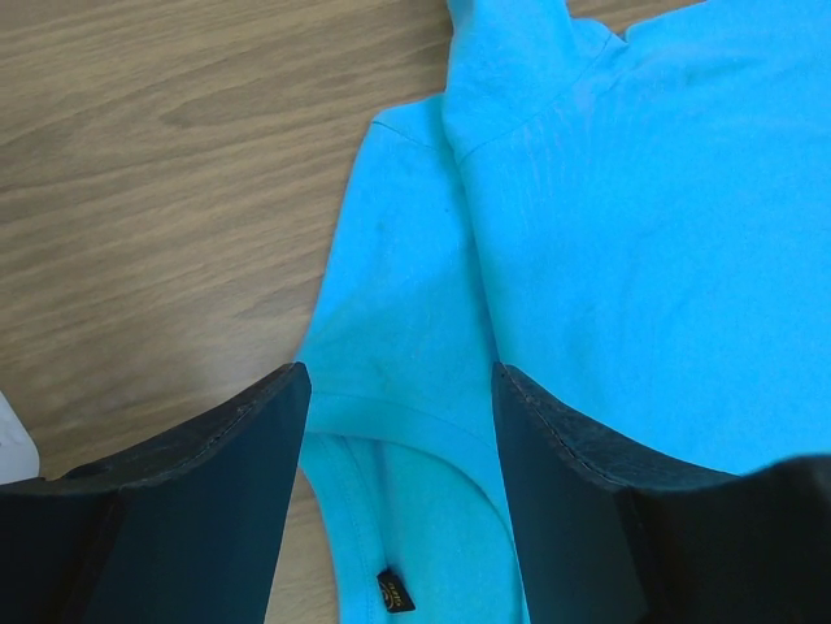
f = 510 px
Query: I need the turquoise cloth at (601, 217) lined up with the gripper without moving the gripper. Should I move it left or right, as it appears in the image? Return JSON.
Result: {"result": "left"}
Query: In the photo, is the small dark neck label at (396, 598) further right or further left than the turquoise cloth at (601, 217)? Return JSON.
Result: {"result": "left"}
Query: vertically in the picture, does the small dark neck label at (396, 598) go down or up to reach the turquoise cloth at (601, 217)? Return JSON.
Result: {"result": "up"}
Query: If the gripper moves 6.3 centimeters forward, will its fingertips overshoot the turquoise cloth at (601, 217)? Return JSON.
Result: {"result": false}
